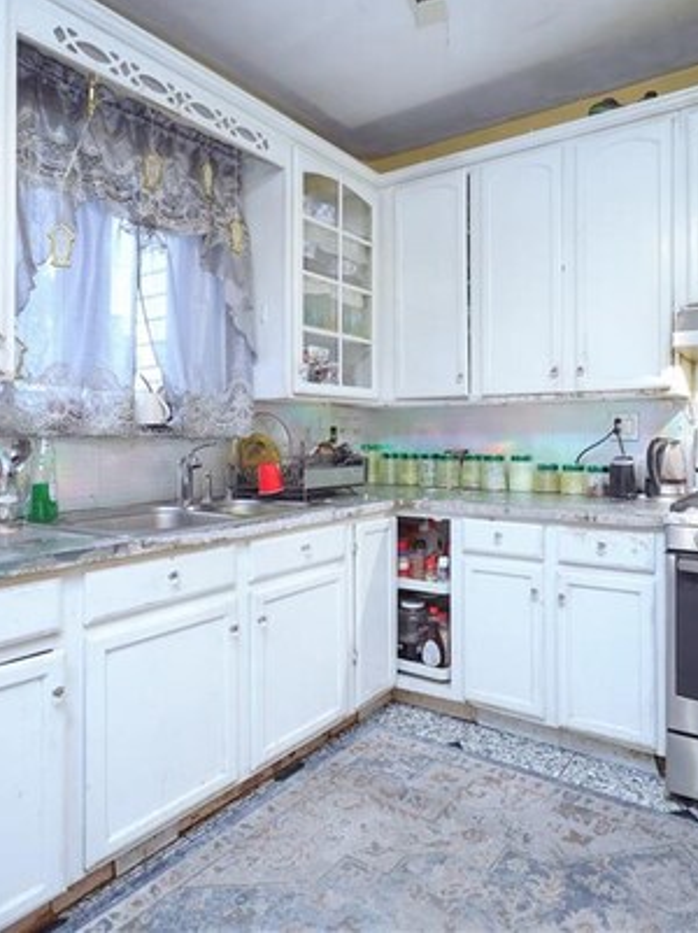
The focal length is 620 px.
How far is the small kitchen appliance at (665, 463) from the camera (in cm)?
261.3
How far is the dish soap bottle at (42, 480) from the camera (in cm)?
202.9
